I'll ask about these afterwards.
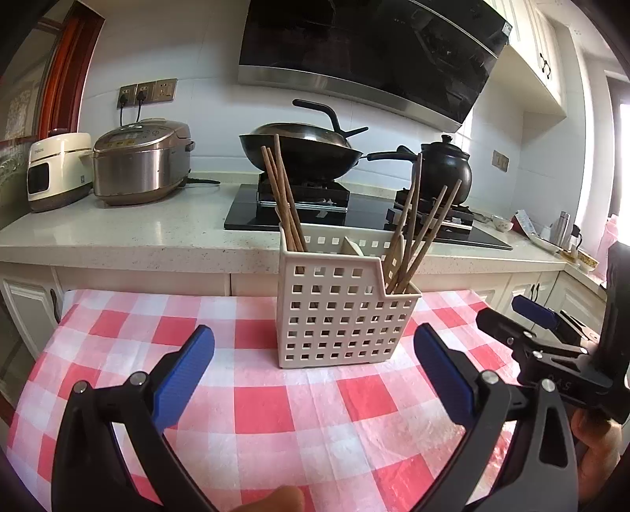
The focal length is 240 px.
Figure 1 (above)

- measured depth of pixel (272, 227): 392mm.
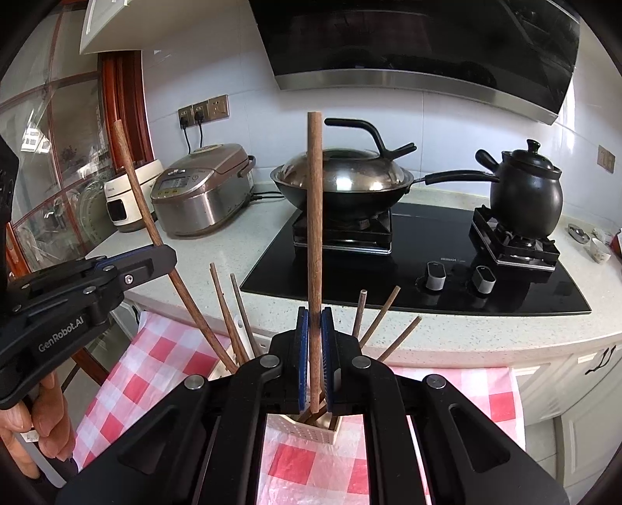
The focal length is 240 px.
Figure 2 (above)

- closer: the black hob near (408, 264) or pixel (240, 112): The black hob near (408, 264).
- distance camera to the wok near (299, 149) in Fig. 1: 449mm.
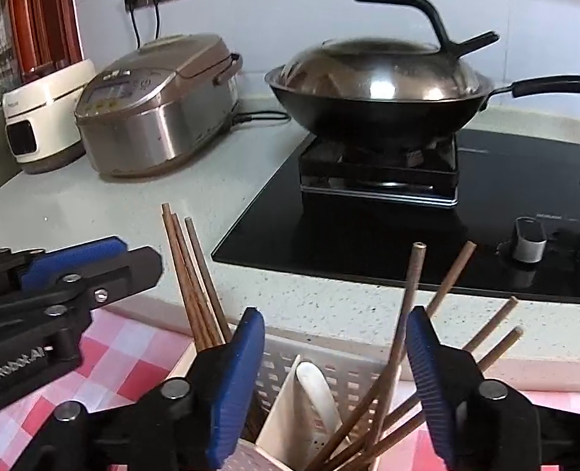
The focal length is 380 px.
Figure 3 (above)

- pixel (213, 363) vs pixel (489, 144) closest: Pixel (213, 363).
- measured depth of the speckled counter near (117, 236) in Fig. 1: 297mm.
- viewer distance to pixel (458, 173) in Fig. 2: 417mm.
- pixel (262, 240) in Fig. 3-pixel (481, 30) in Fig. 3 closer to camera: Pixel (262, 240) in Fig. 3.
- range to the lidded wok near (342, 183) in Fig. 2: 406mm.
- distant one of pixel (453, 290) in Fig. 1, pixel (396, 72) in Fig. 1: Pixel (396, 72) in Fig. 1.
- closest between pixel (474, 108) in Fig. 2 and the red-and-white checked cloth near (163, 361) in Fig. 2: The red-and-white checked cloth near (163, 361) in Fig. 2.
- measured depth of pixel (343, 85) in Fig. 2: 568mm.
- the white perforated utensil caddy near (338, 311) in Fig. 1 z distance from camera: 229mm.
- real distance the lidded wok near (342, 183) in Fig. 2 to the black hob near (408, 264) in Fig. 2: 206mm.
